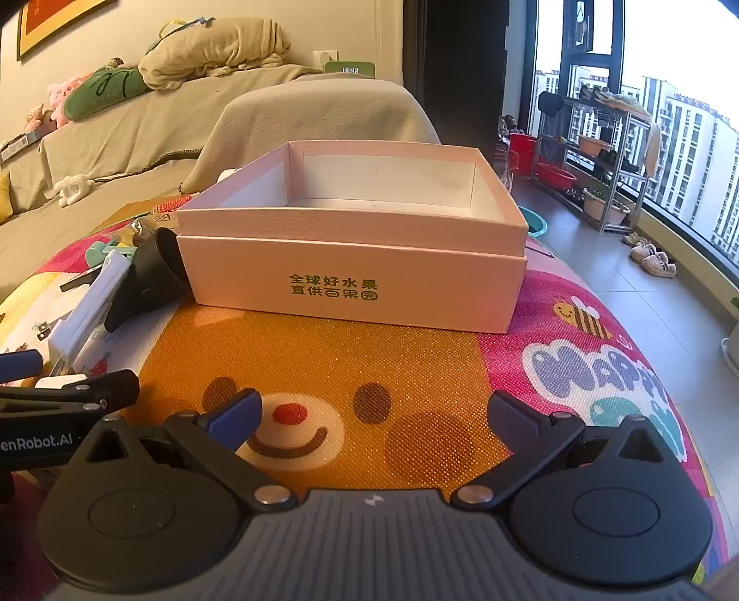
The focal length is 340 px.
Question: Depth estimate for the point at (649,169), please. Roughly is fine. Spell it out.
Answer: one hundred forty centimetres

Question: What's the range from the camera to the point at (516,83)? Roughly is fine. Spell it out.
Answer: two hundred seventy-six centimetres

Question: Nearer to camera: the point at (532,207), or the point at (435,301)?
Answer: the point at (435,301)

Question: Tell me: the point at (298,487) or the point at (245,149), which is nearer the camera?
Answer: the point at (298,487)

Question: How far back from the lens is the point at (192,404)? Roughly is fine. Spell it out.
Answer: fifteen centimetres

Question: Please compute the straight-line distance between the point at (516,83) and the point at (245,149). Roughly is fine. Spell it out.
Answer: three hundred fifty-nine centimetres

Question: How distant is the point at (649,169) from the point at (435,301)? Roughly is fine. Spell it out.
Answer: two hundred sixteen centimetres

